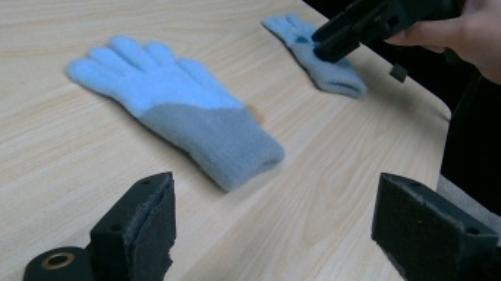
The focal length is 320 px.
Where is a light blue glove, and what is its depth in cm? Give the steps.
Location: (166, 90)
Edge pixels: (103, 47), (269, 167)
Span in pixels = sqrt((269 - 103)^2 + (167 - 47)^2) = 205 px
Real span: about 13.1 cm
Distance = focal length * real span / span in pixels = 320 * 13.1 / 205 = 20.4 cm
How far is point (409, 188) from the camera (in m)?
0.086
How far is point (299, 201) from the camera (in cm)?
19.6
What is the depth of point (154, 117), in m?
0.174
